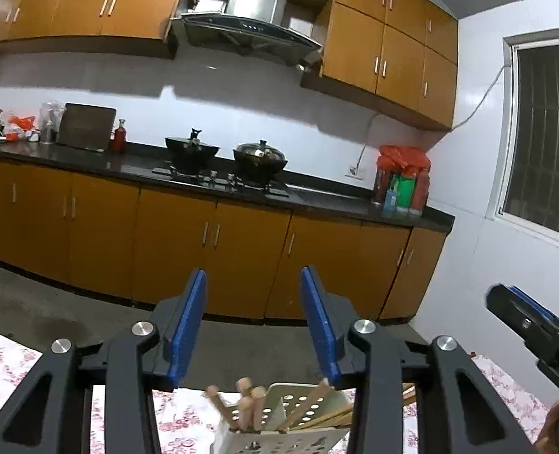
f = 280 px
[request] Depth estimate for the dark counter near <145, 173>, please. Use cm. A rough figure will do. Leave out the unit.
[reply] 126
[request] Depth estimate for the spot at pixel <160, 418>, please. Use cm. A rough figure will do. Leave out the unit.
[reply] 30
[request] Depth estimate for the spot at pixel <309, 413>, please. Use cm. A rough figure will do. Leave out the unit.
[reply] 29
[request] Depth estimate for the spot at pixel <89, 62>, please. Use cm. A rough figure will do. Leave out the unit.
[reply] 138
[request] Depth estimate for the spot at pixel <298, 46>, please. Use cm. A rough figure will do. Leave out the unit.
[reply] 135
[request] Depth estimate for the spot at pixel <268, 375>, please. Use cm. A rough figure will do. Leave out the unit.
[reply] 122
